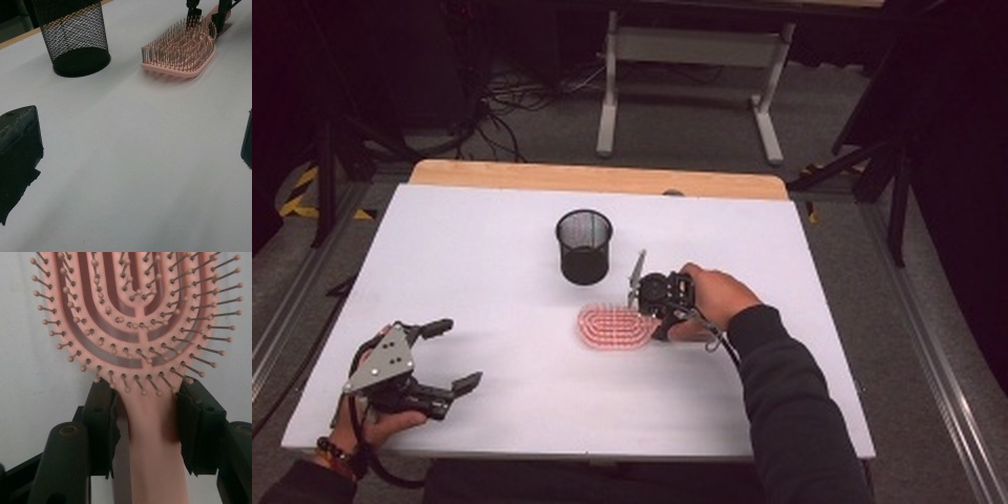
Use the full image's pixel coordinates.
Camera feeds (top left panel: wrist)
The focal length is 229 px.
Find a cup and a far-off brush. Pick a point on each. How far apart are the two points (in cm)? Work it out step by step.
Cup: pixel (76, 36), depth: about 27.0 cm
Far-off brush: pixel (180, 52), depth: about 28.1 cm
Offset in the image plane: about 12.7 cm
Depth offset = 28.1 - 27.0 = 1.1 cm
Total distance = sqrt(offset in the image plane^2 + depth offset^2) = sqrt(12.7^2 + 1.1^2) = 12.7 cm
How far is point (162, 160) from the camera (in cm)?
18.2
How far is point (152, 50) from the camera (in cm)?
28.3
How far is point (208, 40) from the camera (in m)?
0.30
